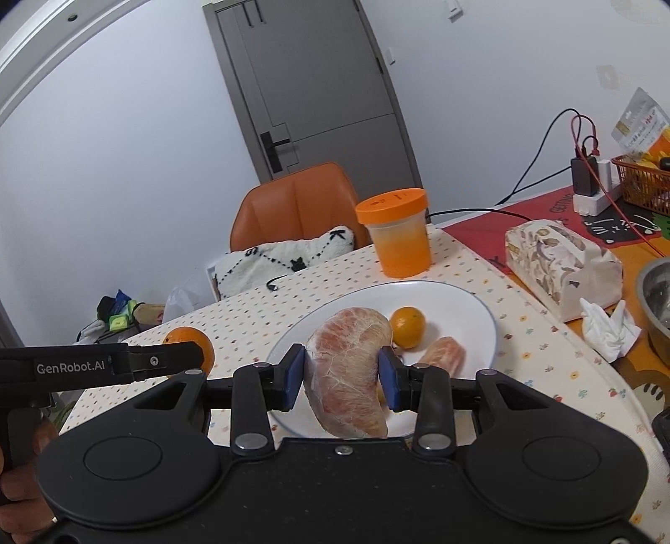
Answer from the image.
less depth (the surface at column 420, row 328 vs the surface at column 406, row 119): the surface at column 420, row 328
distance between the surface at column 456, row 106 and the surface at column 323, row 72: 2.8 ft
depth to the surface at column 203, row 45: 4.3 ft
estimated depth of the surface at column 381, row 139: 5.6 ft
